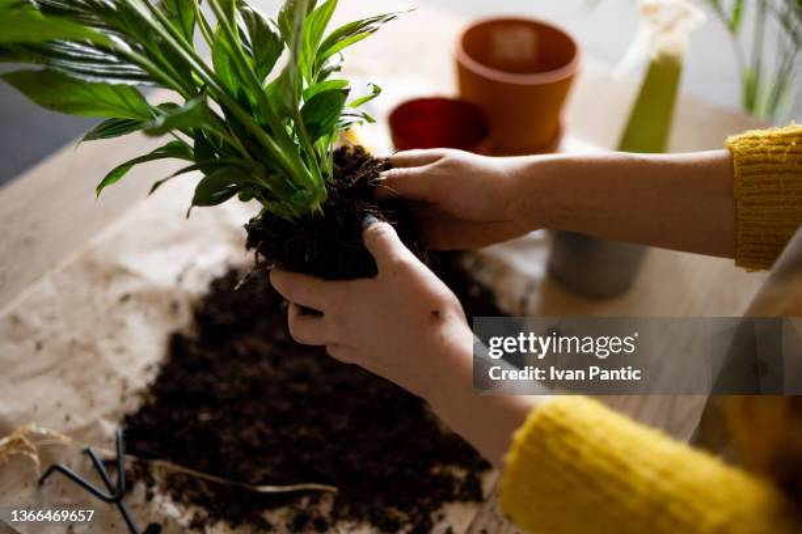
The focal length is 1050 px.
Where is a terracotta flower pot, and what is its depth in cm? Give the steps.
Pixel: (518, 80)
Opposite edges: (502, 18), (536, 151)
Apparent span = √((536 − 502)² + (151 − 18)²) = 137 px
Real span ≈ 12.6 cm
Depth = focal length × real span / apparent span = 1050 × 12.6 / 137 = 96.6 cm
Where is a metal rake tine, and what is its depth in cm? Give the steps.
Pixel: (76, 480)
Opposite edges: (47, 469), (113, 499)
Apparent span = √((113 − 47)² + (499 − 469)²) = 72 px
Real span ≈ 5.3 cm
Depth = focal length × real span / apparent span = 1050 × 5.3 / 72 = 77.3 cm
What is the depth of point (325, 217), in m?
0.718
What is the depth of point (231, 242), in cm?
97.0
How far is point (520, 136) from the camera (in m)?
0.967
